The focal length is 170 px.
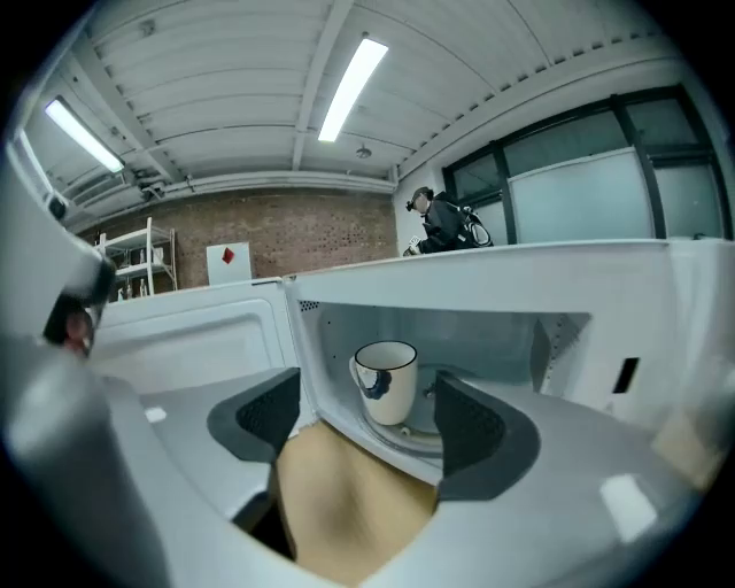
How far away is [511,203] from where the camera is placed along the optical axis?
1591 millimetres

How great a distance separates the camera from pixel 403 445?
163 millimetres

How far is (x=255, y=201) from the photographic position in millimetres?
2191

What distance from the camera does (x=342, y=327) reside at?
29.8 cm

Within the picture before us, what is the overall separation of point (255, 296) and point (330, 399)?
195mm

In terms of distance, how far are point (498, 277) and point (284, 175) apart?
2.83 meters

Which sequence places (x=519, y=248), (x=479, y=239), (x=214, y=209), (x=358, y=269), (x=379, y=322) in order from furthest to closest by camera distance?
(x=214, y=209) > (x=479, y=239) > (x=379, y=322) > (x=358, y=269) > (x=519, y=248)

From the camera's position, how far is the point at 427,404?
0.724 ft

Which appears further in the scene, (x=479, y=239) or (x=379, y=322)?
(x=479, y=239)

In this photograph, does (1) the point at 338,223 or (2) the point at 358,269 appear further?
(1) the point at 338,223

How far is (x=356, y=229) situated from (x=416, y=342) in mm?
2831

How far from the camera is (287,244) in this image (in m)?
2.48

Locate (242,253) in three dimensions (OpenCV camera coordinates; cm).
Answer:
(-147.9, -44.9, 176.4)

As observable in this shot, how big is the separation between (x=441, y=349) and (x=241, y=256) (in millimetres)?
2245

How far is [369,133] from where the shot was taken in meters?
1.87

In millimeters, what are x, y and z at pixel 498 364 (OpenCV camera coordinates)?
(217, 122, 236)

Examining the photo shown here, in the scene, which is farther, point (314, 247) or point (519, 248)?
point (314, 247)

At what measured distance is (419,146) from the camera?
7.086 ft

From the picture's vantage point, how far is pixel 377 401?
7.37 inches

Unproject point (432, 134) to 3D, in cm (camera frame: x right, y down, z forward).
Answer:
(91.3, -223.3, 189.2)

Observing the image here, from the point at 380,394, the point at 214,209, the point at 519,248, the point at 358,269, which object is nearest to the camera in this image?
the point at 519,248

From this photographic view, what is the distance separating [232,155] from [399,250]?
3163 mm

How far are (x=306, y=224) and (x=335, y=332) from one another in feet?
8.89
